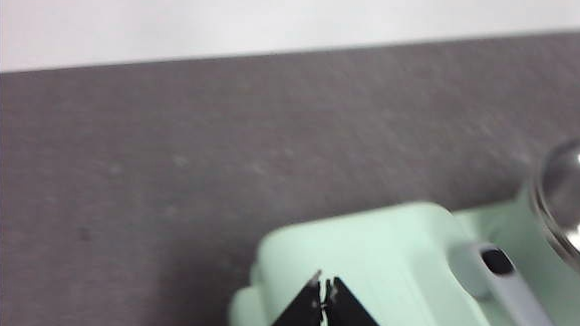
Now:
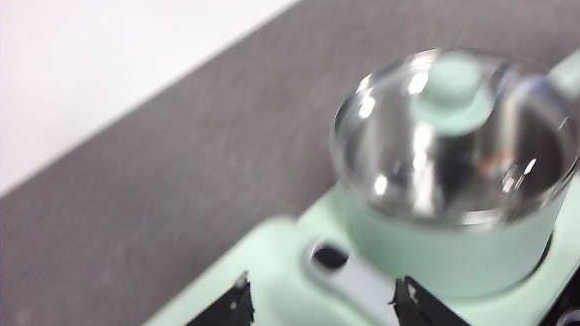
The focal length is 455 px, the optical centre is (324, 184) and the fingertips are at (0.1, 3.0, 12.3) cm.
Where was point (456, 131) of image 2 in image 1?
out of view
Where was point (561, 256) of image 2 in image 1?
out of view
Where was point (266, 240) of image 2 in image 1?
[422, 216]
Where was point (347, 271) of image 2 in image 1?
[511, 281]
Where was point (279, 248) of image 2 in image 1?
[434, 228]
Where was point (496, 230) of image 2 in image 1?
out of view
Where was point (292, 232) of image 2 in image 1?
[451, 222]
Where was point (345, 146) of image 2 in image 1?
[542, 181]
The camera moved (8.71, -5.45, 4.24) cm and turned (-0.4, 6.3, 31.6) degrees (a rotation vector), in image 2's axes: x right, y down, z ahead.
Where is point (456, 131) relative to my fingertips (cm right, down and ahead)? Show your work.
Match in image 1: out of view, so can't triangulate
Estimated depth ≈ 27.7 cm
Right of the camera = (x − centre x) × depth ÷ focal length = (456 − 324) × 27.7 ÷ 455 = 8.0 cm
Down from the camera = (y − centre y) × depth ÷ focal length = (131 − 184) × 27.7 ÷ 455 = -3.2 cm
Offset = (right, down, depth) − fingertips = (8.0, -3.2, 27.7) − (0.1, 3.0, 12.3) = (7.9, -6.2, 15.4) cm
Is that point where the fingertips would close? no
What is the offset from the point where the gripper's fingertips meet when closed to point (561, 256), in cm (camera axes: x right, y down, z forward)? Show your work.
Match in image 1: out of view, so can't triangulate
Estimated depth ≈ 32.5 cm
Right of the camera = (x − centre x) × depth ÷ focal length = (561 − 324) × 32.5 ÷ 455 = 16.9 cm
Down from the camera = (y − centre y) × depth ÷ focal length = (256 − 184) × 32.5 ÷ 455 = 5.1 cm
Offset = (right, down, depth) − fingertips = (16.9, 5.1, 32.5) − (0.1, 3.0, 12.3) = (16.8, 2.1, 20.2) cm
Is that point where the fingertips would close? no
